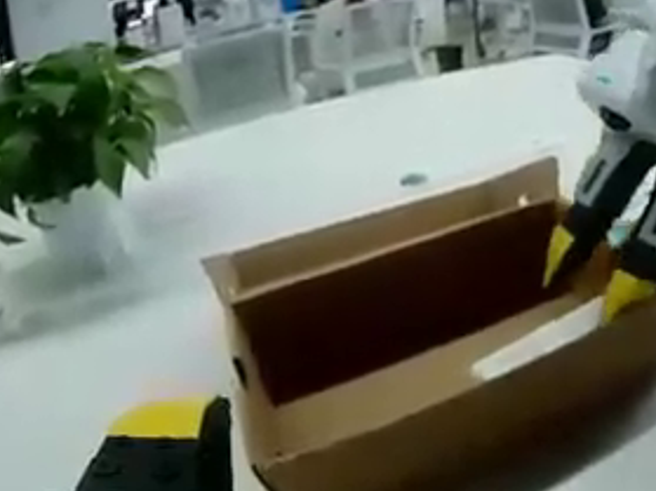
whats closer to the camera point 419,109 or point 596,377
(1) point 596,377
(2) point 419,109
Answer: 1
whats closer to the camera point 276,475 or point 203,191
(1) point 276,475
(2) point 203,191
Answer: 1
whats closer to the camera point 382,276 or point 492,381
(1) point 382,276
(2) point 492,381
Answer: 2
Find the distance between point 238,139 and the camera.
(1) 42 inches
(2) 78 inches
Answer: 1
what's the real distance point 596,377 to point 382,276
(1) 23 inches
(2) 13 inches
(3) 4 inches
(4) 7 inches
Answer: 4
